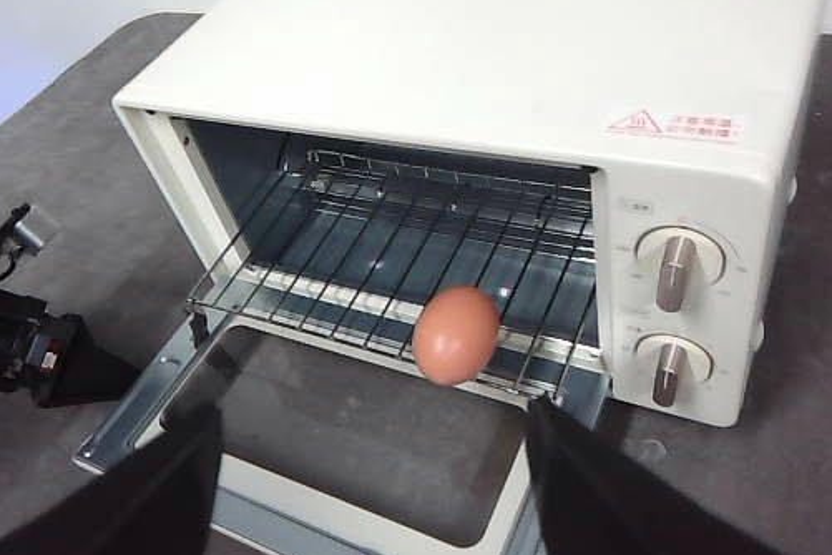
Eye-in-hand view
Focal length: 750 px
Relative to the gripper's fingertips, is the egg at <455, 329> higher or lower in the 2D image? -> higher
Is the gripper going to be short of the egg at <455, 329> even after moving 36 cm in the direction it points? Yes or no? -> no
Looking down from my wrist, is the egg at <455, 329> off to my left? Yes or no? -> no
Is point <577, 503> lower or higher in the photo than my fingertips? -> lower
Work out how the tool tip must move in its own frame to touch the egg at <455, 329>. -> right by 4.7 cm; down by 12.5 cm; forward by 27.0 cm
